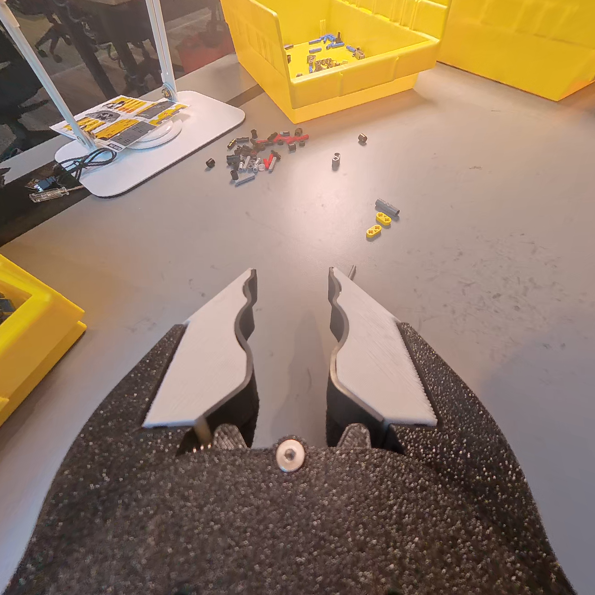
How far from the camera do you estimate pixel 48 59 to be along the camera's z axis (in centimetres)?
265.3

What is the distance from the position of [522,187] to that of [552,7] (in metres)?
0.21

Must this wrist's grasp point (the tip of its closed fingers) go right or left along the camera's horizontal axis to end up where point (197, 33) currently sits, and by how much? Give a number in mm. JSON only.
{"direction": "left", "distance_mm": 761}

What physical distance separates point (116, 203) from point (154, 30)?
0.724 feet

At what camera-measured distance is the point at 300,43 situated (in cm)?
47.1

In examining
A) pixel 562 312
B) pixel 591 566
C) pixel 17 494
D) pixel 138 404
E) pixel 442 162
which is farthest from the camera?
pixel 442 162

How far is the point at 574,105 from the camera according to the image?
303 mm

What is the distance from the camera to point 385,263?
210 millimetres

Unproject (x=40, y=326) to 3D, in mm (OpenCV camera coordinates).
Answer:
(-156, 17, 152)

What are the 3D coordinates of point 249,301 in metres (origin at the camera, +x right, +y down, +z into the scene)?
(-0.020, 0.002, 0.107)

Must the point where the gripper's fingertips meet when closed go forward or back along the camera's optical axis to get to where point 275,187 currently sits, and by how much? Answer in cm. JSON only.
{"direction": "forward", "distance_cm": 11.9}

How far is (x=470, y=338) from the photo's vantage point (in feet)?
0.57

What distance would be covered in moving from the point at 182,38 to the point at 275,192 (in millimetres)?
2820

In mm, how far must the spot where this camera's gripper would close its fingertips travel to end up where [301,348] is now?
57

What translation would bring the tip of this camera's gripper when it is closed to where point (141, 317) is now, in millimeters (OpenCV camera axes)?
(-126, 31, 49)

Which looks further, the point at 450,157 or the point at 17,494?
the point at 450,157

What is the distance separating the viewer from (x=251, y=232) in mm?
241

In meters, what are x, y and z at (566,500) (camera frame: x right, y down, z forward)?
(0.136, 0.103, 0.126)

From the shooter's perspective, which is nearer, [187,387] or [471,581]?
[471,581]

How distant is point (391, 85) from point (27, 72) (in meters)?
2.01

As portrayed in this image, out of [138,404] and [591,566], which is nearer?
[138,404]

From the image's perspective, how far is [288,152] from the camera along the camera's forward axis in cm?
30.3

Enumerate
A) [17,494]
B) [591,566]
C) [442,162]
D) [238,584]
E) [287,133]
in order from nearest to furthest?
[238,584] < [591,566] < [17,494] < [442,162] < [287,133]

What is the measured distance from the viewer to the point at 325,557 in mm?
40

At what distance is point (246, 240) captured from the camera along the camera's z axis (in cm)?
23.5

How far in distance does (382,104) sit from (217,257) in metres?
0.32

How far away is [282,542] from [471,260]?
0.752 feet
